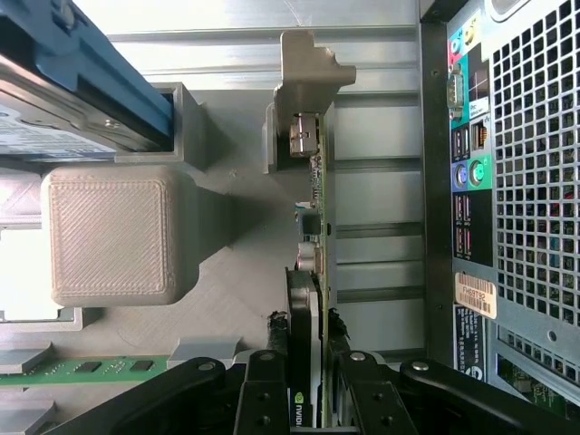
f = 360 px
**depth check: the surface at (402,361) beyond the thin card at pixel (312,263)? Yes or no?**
yes

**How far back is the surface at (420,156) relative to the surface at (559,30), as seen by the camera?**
0.091 m

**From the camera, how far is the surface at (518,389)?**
0.183 m

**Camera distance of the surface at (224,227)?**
0.197 m

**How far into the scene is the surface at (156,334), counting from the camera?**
0.213 m

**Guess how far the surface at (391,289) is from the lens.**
0.222 m

